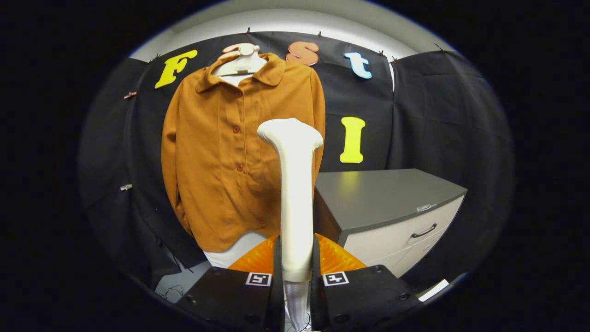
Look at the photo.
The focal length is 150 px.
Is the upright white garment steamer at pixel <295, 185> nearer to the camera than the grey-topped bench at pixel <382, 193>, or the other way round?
Going with the upright white garment steamer.
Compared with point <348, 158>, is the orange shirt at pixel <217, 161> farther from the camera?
no
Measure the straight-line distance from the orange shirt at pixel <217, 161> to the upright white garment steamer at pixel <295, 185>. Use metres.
0.263 metres
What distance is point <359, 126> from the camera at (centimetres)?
Maybe 81.9 centimetres.
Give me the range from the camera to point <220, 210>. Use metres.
Approximately 0.330 metres.
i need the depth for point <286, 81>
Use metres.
Around 0.306 metres.
